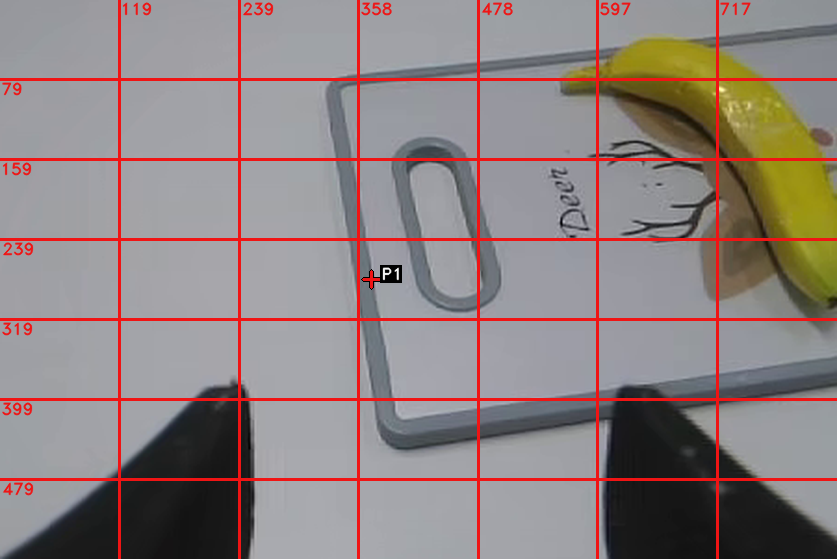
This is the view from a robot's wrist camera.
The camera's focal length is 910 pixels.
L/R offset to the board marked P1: left 2.2 cm
